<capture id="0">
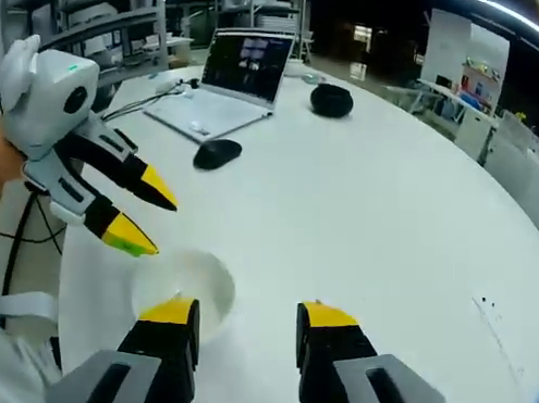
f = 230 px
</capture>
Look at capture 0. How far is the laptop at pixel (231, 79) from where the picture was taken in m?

roughly 0.66 meters

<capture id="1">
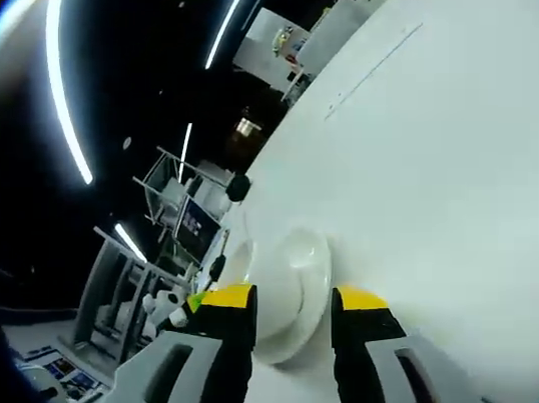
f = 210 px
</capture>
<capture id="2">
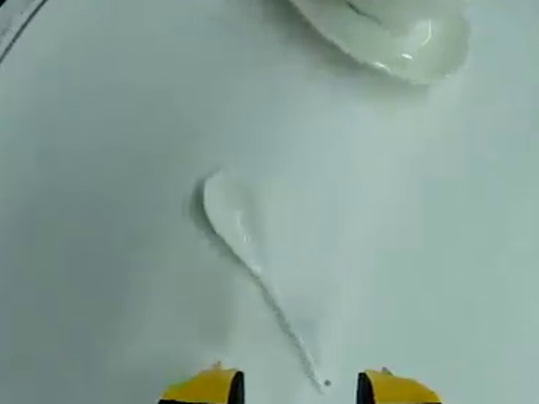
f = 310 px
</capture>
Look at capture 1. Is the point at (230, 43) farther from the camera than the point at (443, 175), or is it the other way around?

the point at (230, 43)

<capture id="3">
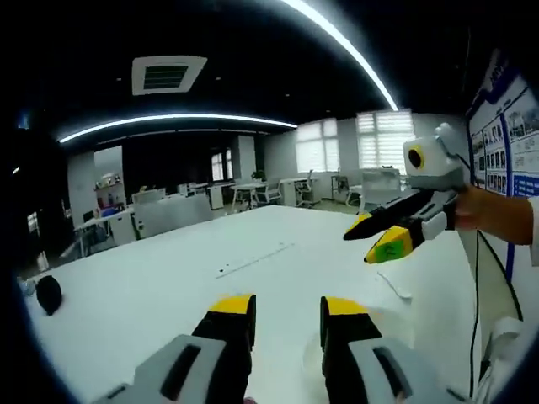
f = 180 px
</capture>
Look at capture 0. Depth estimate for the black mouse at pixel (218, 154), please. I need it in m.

roughly 0.42 meters

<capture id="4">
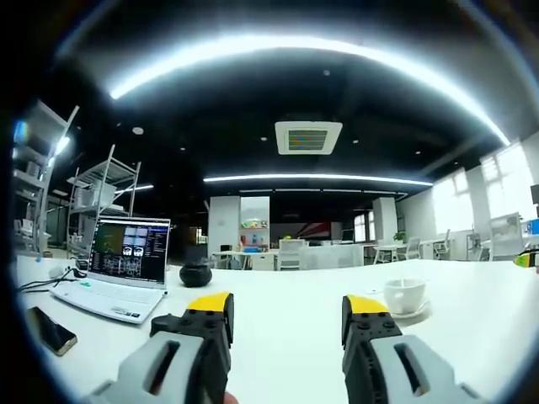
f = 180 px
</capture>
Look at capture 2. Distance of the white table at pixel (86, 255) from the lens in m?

roughly 0.13 meters

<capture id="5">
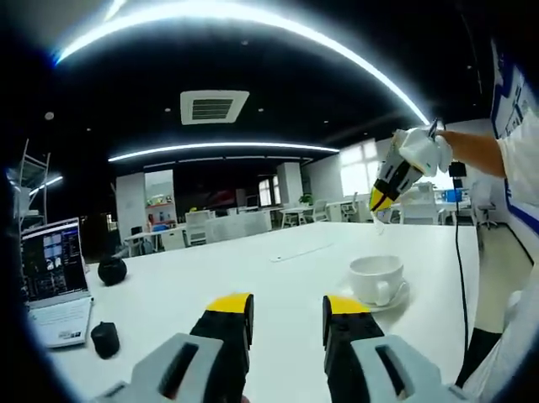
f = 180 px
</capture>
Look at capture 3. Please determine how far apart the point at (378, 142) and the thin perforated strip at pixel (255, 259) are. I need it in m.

roughly 4.77 meters

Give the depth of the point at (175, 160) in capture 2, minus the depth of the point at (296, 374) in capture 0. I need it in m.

-0.05 meters

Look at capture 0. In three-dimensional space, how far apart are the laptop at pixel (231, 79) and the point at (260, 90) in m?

roughly 0.13 meters

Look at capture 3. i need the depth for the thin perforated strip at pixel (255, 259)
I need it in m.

roughly 0.50 meters

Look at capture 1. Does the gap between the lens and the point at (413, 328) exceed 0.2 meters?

no

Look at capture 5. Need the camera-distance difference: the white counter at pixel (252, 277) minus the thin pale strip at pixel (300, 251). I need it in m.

roughly -0.20 meters

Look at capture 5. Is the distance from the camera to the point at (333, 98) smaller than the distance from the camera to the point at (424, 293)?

no

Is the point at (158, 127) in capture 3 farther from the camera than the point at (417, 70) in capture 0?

no

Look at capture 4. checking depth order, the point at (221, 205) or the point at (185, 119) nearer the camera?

the point at (185, 119)

